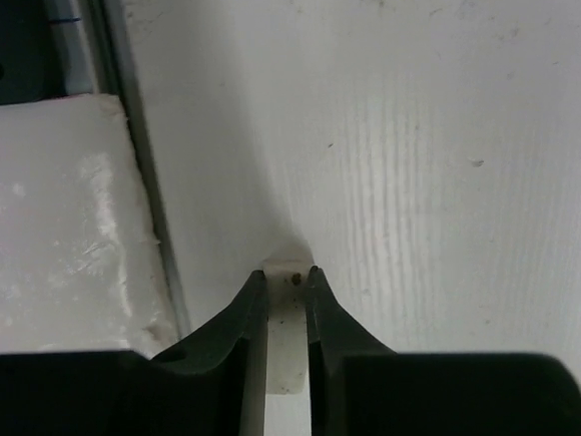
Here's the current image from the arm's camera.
Q: What's the z-distance of the surface at (x=533, y=59) from the camera? Roughly is fine.
A: 13cm.
Q: how far is the small white block at pixel (x=285, y=330) from the surface at (x=306, y=413) in real life
Roughly is fine.
A: 6cm.
Q: Please determine how far apart the surface at (x=87, y=286) and the surface at (x=533, y=59) are. Roughly is fine.
A: 18cm.
Q: Guess how far the small white block at pixel (x=285, y=330) is from the lens. Roughly is fine.
A: 15cm.
Q: From the camera's viewpoint, is the surface at (x=462, y=394) closer in than the surface at (x=283, y=118)? Reply YES or NO.
A: YES.
Q: How far into the scene is the surface at (x=313, y=88), counting from the camera? Roughly is fine.
A: 13cm.
Q: Is the surface at (x=306, y=413) nearer than 13cm to the camera or not? Reply YES or NO.
A: NO.
